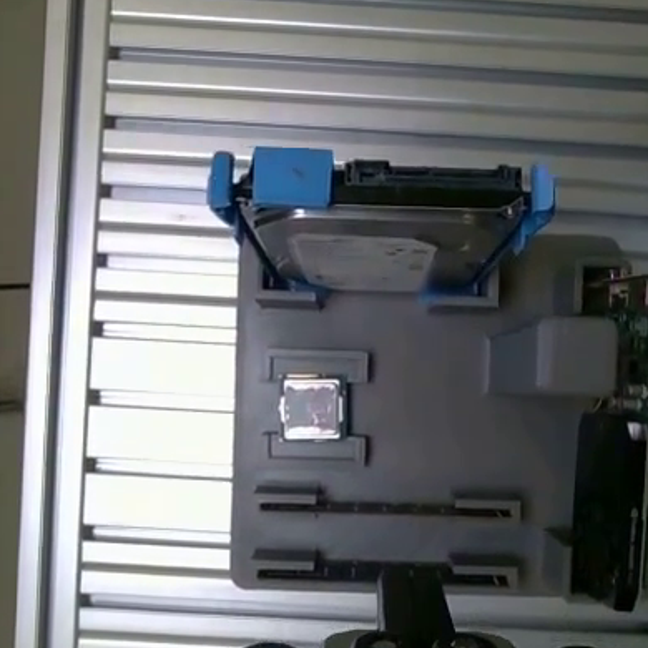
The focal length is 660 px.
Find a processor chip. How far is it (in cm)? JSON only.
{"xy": [313, 399], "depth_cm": 36.1}
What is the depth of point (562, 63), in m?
0.38
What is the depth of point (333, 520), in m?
0.37
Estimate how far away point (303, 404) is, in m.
0.36
